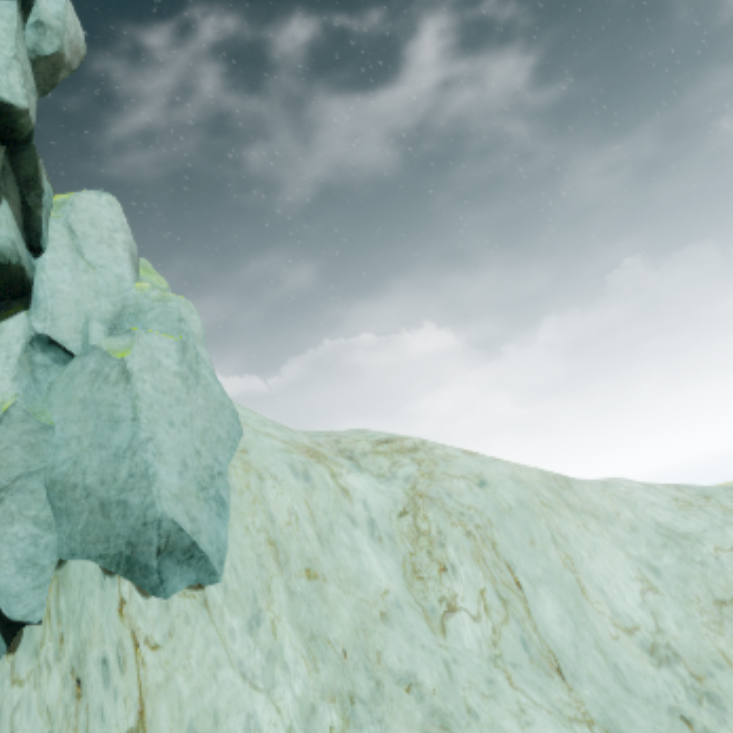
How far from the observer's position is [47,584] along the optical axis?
15549 millimetres

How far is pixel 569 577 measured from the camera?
1687 centimetres

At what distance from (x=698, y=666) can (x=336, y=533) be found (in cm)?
855

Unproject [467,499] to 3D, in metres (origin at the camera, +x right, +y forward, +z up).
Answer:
(2.52, 17.85, -3.43)

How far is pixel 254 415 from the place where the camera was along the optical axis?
797 inches

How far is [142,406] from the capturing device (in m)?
15.5

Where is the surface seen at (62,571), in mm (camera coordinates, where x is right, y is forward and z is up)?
(-7305, 15605, -4870)

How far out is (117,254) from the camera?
19.1 m

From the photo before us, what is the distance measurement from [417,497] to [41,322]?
10753 millimetres

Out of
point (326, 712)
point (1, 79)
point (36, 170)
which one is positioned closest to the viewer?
point (326, 712)

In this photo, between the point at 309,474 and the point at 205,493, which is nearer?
the point at 205,493

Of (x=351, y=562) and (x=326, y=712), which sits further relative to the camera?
(x=351, y=562)

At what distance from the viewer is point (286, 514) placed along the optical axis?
16706mm

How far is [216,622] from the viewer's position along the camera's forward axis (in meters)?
15.2

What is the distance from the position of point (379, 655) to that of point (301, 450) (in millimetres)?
5899

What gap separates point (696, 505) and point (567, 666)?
6.93m

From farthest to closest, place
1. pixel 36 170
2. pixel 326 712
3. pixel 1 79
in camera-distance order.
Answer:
pixel 36 170 > pixel 1 79 > pixel 326 712

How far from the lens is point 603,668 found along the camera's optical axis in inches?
613

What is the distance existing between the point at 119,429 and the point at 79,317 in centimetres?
384

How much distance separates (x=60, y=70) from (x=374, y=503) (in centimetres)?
1465

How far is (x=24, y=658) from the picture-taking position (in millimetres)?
15241

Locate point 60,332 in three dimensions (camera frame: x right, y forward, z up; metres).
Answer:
(-7.99, 16.87, 0.88)
